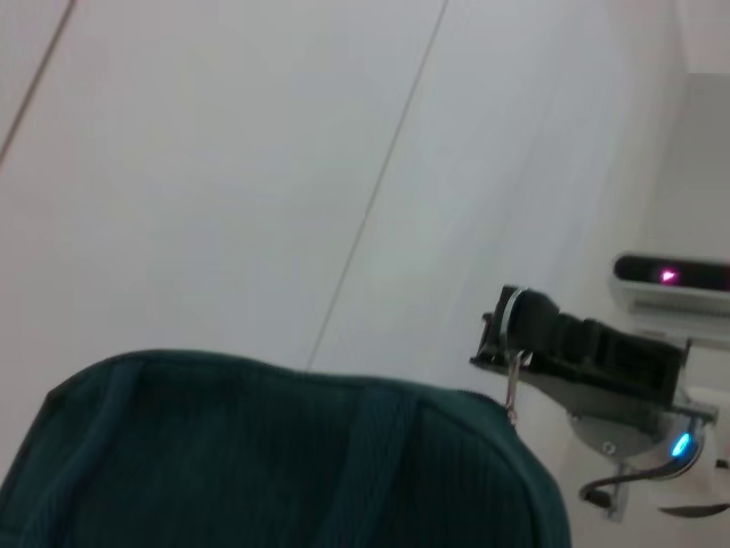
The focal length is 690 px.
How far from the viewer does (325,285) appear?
2.364 ft

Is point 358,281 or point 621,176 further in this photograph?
point 621,176

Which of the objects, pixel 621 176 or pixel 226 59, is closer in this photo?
pixel 226 59

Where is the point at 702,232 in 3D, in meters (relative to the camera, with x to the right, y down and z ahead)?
(0.760, -0.100, 1.550)

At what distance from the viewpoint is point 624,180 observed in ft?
4.823

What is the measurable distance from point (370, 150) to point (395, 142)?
0.047 meters

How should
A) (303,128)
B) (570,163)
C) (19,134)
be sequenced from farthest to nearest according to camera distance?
(570,163)
(303,128)
(19,134)

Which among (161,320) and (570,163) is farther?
(570,163)

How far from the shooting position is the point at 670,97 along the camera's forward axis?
1.581 metres

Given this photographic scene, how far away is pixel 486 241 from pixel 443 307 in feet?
0.430

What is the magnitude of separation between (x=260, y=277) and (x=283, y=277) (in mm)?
33

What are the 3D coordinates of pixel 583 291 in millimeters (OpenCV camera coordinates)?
(463, 29, 1433)

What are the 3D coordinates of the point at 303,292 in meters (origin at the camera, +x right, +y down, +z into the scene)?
(-0.054, 0.015, 0.693)

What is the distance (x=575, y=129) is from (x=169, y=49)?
0.847 m

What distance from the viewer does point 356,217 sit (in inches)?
28.95

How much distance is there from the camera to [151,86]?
497mm

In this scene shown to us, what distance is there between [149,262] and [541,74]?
71.2 centimetres

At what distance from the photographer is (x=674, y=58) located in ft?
5.073

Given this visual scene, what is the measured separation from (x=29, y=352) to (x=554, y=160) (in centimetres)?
89.6

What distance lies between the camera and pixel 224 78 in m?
0.549

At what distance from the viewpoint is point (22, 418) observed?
476 mm

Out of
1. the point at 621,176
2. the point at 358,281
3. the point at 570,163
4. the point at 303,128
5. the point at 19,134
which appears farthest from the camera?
the point at 621,176

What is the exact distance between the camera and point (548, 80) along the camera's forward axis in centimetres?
104.8
